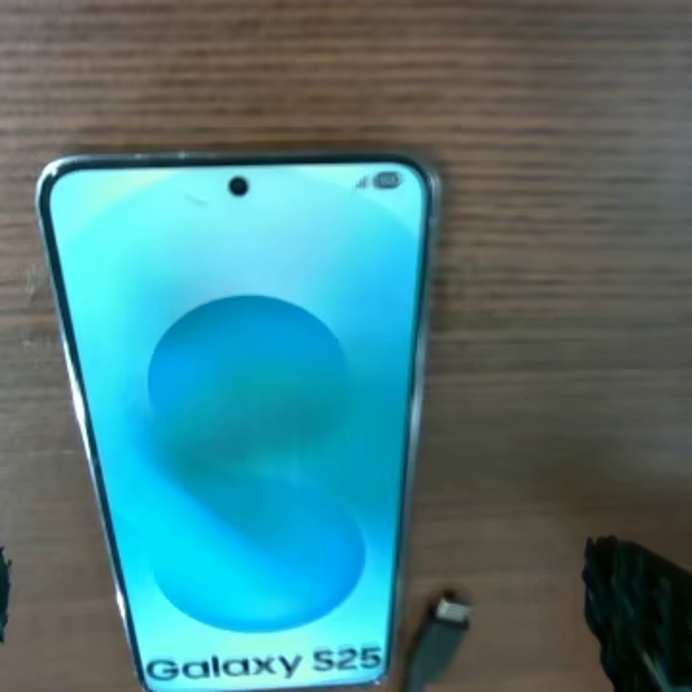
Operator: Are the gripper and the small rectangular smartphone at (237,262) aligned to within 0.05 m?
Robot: yep
